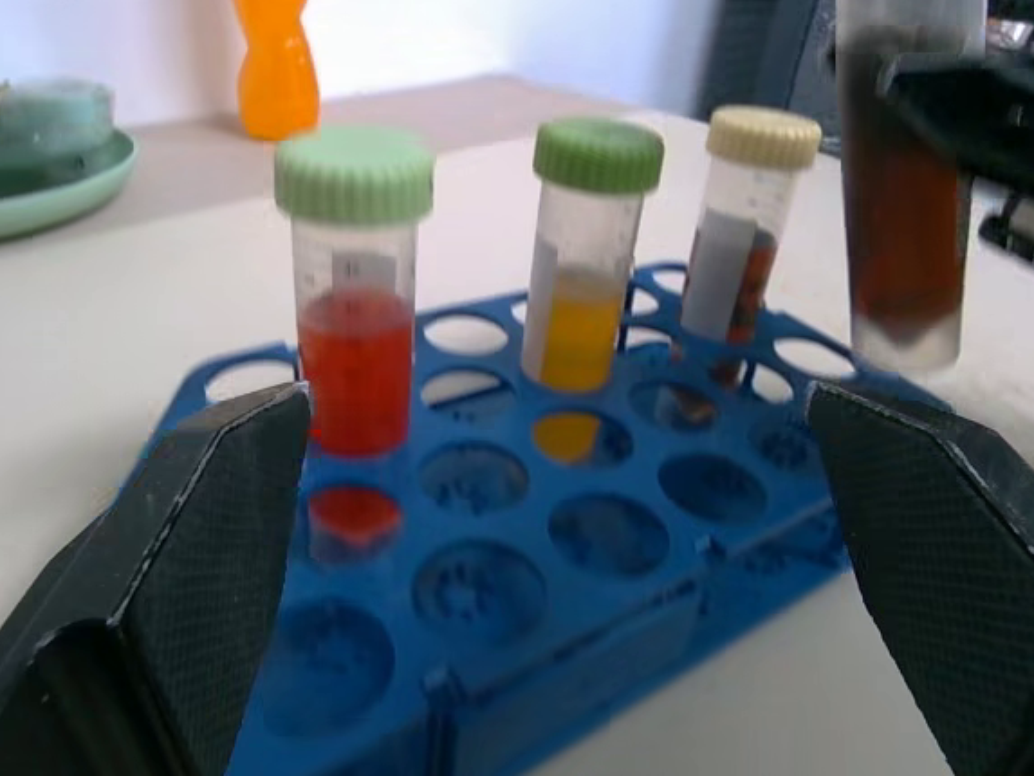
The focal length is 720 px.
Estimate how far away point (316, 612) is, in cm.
14.7
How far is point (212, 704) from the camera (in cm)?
6.7
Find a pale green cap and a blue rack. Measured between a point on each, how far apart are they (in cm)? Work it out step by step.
Pale green cap: at (347, 175), depth ≈ 15.1 cm
Blue rack: at (544, 587), depth ≈ 15.5 cm
Difference across the image ≈ 9.8 cm
Depth difference = 15.5 - 15.1 = 0.4 cm
Distance = √(difference across the image² + depth difference²) = √(9.8² + 0.4²) = 9.8 cm
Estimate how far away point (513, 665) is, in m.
0.138
